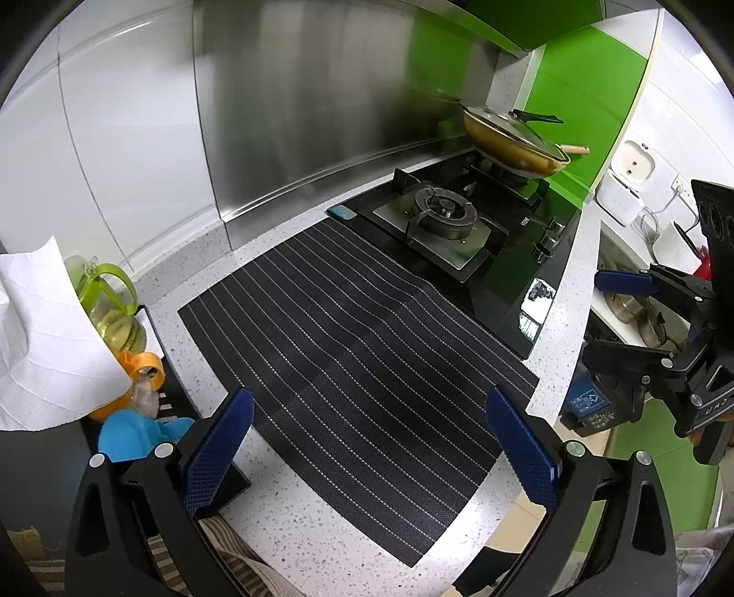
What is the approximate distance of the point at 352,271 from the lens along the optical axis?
0.406 meters

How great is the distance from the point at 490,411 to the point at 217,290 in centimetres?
37.5

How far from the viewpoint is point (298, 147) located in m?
0.378

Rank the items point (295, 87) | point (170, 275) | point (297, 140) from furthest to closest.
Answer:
point (297, 140) > point (170, 275) > point (295, 87)

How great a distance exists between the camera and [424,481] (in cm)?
25.5

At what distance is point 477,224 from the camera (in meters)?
0.508

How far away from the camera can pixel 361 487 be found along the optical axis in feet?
0.802

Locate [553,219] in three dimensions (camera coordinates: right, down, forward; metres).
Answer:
(0.439, -0.217, 0.542)

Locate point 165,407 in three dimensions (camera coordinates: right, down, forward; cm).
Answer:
(-24.0, 11.4, 25.2)

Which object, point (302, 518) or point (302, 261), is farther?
point (302, 261)

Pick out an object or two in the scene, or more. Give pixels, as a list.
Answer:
- white paper towel (41, 340)
- white appliance (626, 188)

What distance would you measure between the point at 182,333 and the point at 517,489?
46.9 cm

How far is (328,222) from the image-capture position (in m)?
0.466

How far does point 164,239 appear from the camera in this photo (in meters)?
0.298

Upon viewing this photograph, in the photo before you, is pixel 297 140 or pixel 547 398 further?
pixel 297 140

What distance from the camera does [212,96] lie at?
0.216 metres

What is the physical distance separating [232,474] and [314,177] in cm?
45.6

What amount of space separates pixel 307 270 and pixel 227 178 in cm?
17.9
